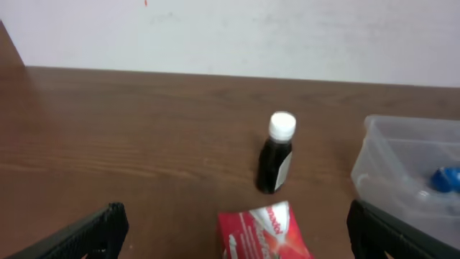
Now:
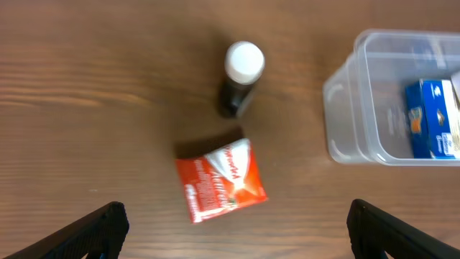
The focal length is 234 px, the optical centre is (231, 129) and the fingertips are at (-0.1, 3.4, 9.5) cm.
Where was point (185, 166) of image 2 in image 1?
[229, 217]
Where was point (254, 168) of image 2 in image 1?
[295, 227]
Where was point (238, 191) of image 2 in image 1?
[282, 247]
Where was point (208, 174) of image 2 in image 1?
[250, 227]
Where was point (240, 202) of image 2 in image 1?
[284, 258]
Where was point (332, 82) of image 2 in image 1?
[356, 167]
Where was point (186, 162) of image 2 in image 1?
[231, 214]
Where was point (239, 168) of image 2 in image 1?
[281, 224]
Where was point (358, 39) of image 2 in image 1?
[365, 122]
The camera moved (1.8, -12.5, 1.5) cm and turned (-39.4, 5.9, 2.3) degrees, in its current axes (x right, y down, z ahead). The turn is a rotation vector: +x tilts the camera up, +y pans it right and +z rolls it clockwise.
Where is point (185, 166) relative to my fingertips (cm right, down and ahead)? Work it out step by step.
In image 1: (229, 217)
Lens distortion: small
Corrected for the turn = (229, 217) rotated by (39.4, -5.9, -2.3) degrees = (204, 50)
Parallax in y = 50 - 166 = -116 px
Pixels from centre = 50 - 129 = -79 px
Depth = (focal length * move down - pixels from centre * move ahead) / parallax = (234 * (-12.5) - (-79) * 1.5) / (-116) = (-2925 - (-118.5)) / (-116) = -2806.5 / (-116) = 24.2 cm
Right of the camera = (x - centre x) * depth / focal length = (185 - 231) * 24.2 / 234 = -4.8 cm
Down from the camera = (y - centre y) * depth / focal length = (166 - 129) * 24.2 / 234 = 3.8 cm
From the fingertips = (right, down, depth) - fingertips = (-4.8, 3.8, 24.2) - (-0.1, 3.4, 9.5) = (-4.7, 0.4, 14.7) cm
Would the fingertips close on that exact spot? no
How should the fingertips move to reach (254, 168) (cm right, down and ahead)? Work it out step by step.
In image 1: (295, 227)
Lens distortion: small
Corrected for the turn = (295, 227) rotated by (39.4, -5.9, -2.3) degrees = (268, 56)
Parallax in y = 56 - 168 = -112 px
Pixels from centre = 56 - 129 = -73 px
Depth = (focal length * move down - pixels from centre * move ahead) / parallax = (234 * (-12.5) - (-73) * 1.5) / (-112) = (-2925 - (-109.5)) / (-112) = -2815.5 / (-112) = 25.1 cm
Right of the camera = (x - centre x) * depth / focal length = (254 - 231) * 25.1 / 234 = 2.5 cm
Down from the camera = (y - centre y) * depth / focal length = (168 - 129) * 25.1 / 234 = 4.2 cm
From the fingertips = (right, down, depth) - fingertips = (2.5, 4.2, 25.1) - (-0.1, 3.4, 9.5) = (2.6, 0.8, 15.6) cm
Would the fingertips close on that exact spot? no
